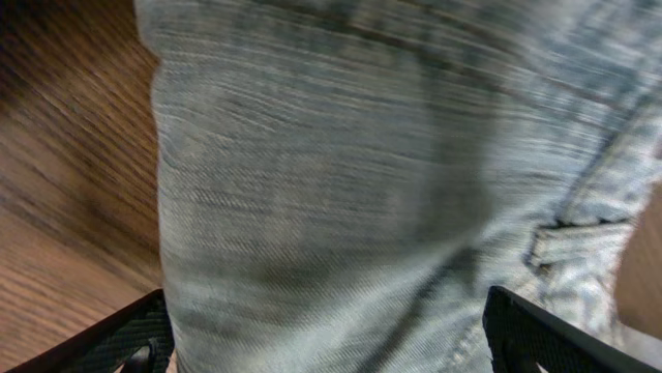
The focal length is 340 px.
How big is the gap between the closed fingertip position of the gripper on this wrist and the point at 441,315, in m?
0.033

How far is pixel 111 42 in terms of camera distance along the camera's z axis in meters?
0.089

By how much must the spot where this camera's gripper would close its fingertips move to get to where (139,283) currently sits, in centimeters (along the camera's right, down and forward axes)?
(-6.0, -0.4, 1.0)

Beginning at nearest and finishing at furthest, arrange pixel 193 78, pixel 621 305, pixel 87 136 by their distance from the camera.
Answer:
pixel 193 78 < pixel 87 136 < pixel 621 305

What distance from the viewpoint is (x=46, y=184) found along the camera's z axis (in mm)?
91

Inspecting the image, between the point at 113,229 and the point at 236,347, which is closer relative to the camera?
the point at 236,347

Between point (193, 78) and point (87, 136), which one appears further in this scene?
point (87, 136)

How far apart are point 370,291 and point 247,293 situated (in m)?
0.030

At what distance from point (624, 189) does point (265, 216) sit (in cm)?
11.6

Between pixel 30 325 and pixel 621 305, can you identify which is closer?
pixel 30 325

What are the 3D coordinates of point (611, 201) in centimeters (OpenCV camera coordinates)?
(9.3, 0.5, 11.1)

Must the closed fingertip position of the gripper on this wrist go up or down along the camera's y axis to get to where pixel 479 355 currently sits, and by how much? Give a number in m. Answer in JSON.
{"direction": "down", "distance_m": 0.021}

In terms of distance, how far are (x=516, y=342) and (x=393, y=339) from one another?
31 mm

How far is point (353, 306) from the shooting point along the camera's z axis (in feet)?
0.277

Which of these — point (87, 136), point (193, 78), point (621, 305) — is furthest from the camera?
point (621, 305)

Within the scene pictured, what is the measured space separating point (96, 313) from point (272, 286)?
6.6cm

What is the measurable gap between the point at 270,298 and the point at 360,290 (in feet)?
0.073

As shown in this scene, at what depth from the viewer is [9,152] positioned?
0.087 m

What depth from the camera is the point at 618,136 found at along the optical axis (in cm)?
9.6

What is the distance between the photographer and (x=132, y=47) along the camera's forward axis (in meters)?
0.091

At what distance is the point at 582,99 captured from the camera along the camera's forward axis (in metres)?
0.088

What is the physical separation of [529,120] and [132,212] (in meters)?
0.115

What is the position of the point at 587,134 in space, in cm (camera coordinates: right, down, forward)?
(7.1, -1.5, 9.3)

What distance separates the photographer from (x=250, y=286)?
0.251 feet

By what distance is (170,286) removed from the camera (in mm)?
79

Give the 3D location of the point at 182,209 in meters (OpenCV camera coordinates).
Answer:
(-0.033, 0.005, 0.074)

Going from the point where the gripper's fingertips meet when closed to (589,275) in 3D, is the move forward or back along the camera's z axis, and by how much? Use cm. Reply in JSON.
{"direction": "forward", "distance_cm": 2.8}
